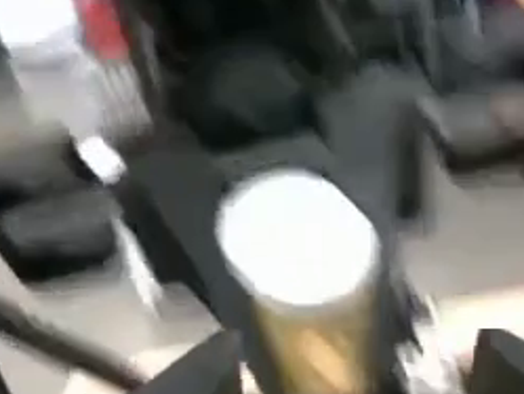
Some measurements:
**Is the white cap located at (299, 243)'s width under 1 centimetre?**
no

